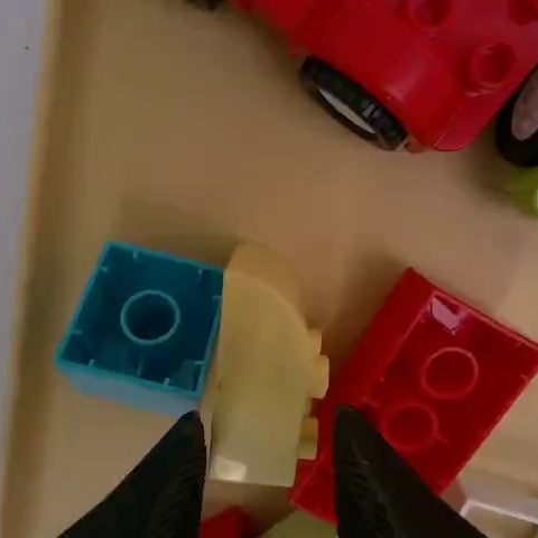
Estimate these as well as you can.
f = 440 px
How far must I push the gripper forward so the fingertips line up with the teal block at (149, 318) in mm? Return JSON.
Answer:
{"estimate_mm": 21}
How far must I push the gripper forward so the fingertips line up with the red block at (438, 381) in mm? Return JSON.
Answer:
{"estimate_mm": 13}
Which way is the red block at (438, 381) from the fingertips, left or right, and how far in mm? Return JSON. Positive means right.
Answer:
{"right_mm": 41}
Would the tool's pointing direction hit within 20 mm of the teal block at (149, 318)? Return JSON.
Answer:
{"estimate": false}
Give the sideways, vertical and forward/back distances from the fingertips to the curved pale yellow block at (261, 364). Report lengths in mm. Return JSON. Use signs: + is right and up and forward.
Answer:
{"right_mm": -2, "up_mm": 16, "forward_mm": 3}
